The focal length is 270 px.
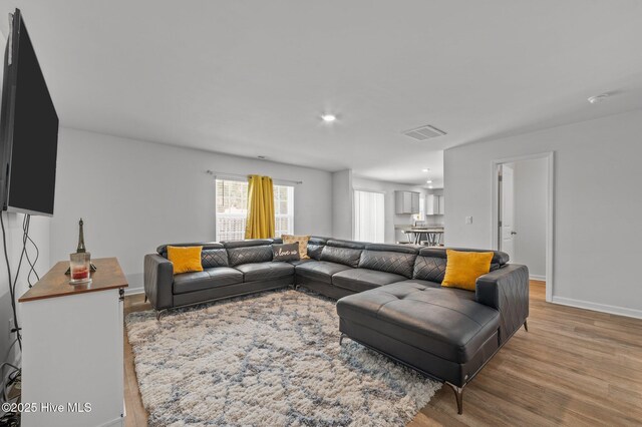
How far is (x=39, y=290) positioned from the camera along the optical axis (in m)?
1.35

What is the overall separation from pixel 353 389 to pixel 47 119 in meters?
2.79

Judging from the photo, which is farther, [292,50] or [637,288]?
[637,288]

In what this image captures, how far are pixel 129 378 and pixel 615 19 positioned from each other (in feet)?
13.5

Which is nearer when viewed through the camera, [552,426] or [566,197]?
[552,426]

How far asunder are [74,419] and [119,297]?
60cm

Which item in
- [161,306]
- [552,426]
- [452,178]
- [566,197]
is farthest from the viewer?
[452,178]

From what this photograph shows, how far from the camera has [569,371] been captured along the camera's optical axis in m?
2.06

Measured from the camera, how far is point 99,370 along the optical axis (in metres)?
1.41

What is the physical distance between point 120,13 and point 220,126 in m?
2.03

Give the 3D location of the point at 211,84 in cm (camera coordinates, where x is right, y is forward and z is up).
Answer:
(-103, 250, 121)

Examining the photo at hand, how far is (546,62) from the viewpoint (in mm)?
2133

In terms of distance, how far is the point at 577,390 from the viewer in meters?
1.84

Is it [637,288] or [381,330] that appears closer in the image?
[381,330]

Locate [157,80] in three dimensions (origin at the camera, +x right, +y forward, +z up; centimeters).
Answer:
(-148, 242, 121)

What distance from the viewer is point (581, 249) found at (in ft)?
11.5

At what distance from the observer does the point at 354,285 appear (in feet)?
10.8

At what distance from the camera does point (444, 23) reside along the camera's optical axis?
1705 millimetres

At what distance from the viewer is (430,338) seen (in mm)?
1752

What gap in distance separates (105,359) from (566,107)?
15.4 feet

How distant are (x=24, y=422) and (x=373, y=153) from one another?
201 inches

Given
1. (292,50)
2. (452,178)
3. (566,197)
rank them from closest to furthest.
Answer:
(292,50) → (566,197) → (452,178)

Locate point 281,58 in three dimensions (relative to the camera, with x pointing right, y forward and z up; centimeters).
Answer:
(-31, 210, 122)
